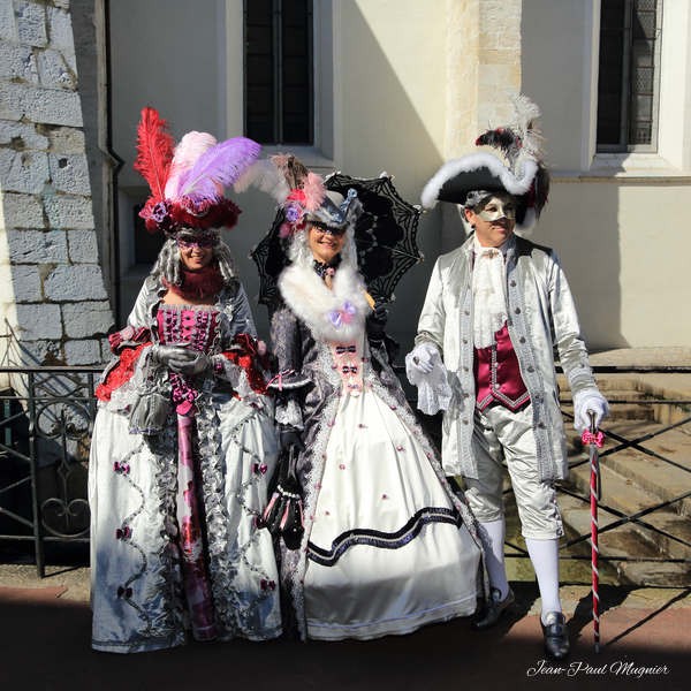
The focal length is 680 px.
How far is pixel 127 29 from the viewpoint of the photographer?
8.12 meters

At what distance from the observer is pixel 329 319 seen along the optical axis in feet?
9.93

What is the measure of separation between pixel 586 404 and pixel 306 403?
1.19m

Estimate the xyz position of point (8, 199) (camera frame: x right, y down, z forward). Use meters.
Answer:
(-2.69, -1.16, 5.46)

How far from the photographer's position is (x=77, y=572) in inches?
147

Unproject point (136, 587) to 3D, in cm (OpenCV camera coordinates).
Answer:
(-86, 100, 282)

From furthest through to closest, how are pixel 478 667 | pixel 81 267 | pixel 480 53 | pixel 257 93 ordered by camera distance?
pixel 257 93 > pixel 480 53 > pixel 81 267 > pixel 478 667

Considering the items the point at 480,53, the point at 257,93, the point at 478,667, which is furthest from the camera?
the point at 257,93

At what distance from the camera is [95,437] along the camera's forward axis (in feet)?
9.54

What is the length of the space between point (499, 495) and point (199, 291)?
1.61 m

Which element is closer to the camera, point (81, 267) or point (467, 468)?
point (467, 468)

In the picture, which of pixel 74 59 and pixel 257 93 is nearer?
pixel 74 59

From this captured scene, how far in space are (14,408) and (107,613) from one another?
317 centimetres

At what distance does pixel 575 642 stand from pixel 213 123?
23.6 feet

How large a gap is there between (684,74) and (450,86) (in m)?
3.37

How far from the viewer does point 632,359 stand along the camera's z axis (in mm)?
8281

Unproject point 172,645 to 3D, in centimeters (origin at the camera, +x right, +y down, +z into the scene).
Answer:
(-73, 126, 287)

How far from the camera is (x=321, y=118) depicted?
8.84 m

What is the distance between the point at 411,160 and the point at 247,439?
265 inches

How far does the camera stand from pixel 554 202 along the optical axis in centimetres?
915

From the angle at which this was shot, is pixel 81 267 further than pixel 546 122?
No

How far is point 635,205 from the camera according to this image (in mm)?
9289

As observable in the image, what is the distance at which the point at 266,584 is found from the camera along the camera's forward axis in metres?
2.85
